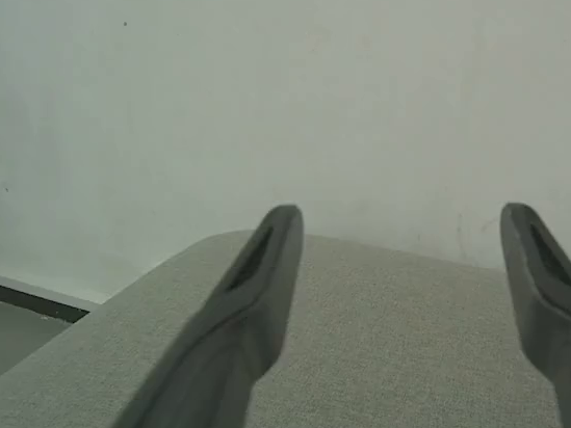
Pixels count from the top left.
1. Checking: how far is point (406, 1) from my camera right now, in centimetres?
57.3cm
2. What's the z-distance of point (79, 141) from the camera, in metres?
0.925m
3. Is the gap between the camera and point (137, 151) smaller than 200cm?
Yes
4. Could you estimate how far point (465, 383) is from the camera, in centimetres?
36.4cm
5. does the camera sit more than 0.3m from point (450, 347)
Yes
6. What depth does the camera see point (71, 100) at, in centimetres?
89.4cm
